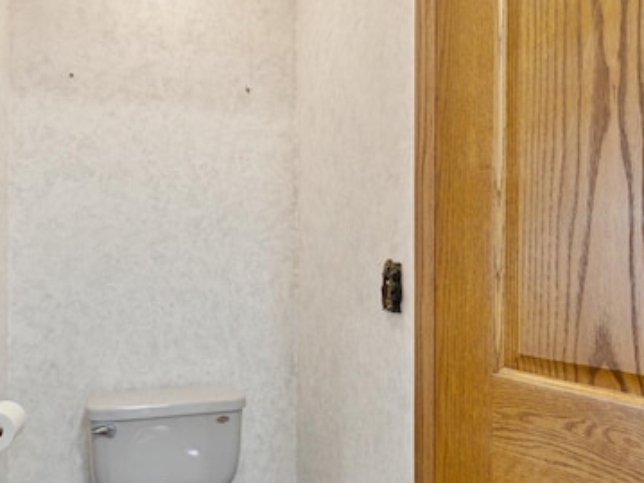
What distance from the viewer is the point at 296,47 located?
208cm

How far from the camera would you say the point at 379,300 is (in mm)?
1423

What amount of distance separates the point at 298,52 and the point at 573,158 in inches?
58.9

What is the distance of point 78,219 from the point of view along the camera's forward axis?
179 centimetres

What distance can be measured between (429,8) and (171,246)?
120 cm

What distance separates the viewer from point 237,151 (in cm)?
200

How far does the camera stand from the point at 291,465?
2035 millimetres

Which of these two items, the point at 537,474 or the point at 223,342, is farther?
the point at 223,342

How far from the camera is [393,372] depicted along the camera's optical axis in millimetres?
1331

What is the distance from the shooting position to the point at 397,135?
4.40 feet

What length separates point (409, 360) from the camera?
1250mm

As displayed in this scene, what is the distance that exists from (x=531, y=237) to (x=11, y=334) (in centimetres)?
163

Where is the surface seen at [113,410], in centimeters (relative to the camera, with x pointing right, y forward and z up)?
(-66, 162, -53)

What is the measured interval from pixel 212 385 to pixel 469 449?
3.99ft

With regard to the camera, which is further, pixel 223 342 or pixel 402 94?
pixel 223 342

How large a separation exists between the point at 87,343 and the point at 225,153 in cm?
84

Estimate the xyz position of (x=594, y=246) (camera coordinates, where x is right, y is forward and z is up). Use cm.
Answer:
(33, 72, -1)

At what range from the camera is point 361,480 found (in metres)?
1.49

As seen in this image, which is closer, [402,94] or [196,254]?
[402,94]

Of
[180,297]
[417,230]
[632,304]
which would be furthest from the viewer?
[180,297]

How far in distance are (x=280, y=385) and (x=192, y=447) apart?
1.40ft

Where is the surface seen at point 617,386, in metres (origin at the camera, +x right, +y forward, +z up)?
(0.35, 0.69, -0.18)

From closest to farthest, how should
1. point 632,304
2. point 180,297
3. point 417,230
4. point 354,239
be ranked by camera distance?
point 632,304
point 417,230
point 354,239
point 180,297
